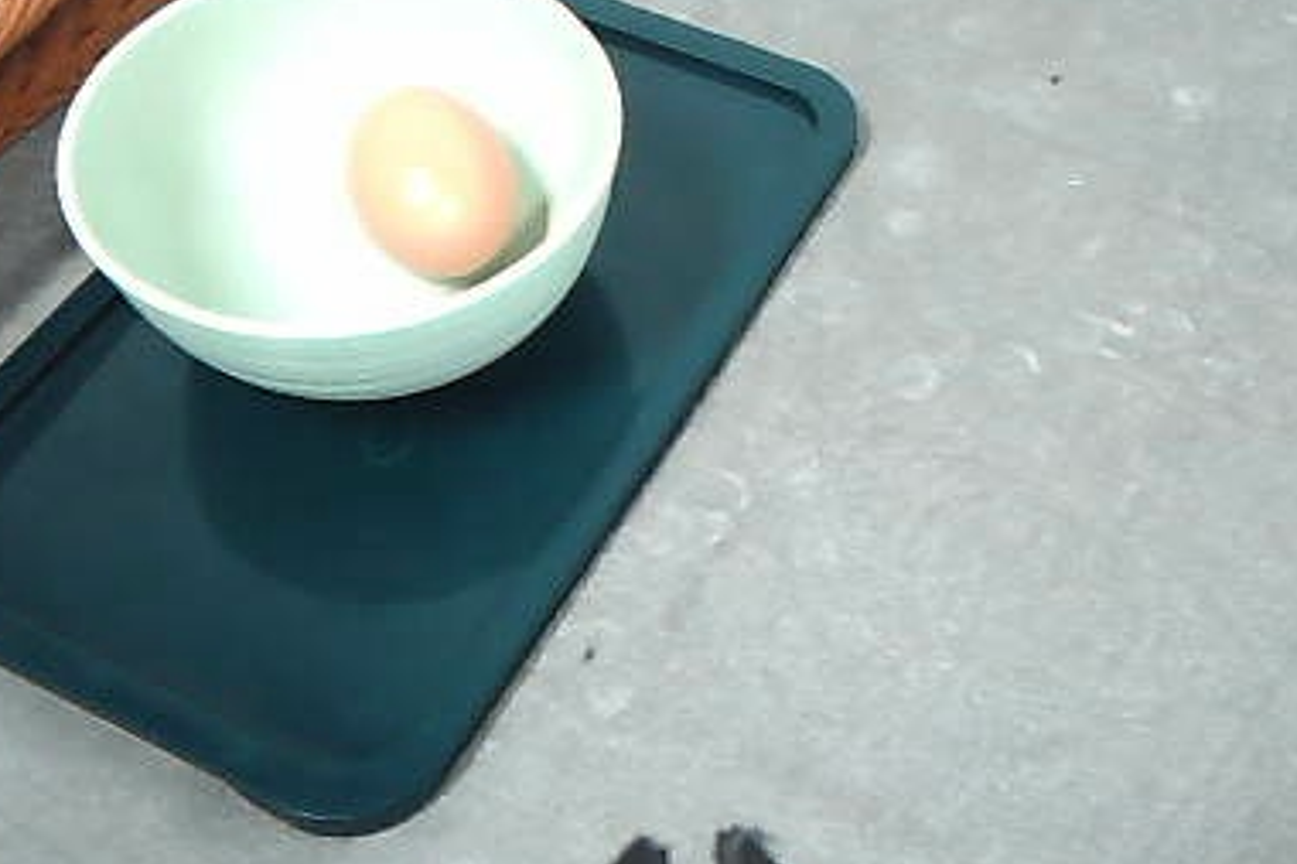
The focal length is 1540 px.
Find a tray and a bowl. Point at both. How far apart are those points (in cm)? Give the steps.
Tray: pixel (298, 592), depth ≈ 36.9 cm
Bowl: pixel (199, 165), depth ≈ 40.2 cm
Offset in the image plane ≈ 11.4 cm
Depth offset = 40.2 − 36.9 = 3.3 cm
Straight-line distance = √(offset in the image plane² + depth offset²) = √(11.4² + 3.3²) = 11.9 cm
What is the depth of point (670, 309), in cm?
41.9
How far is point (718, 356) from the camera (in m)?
0.407
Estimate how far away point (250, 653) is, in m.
0.359
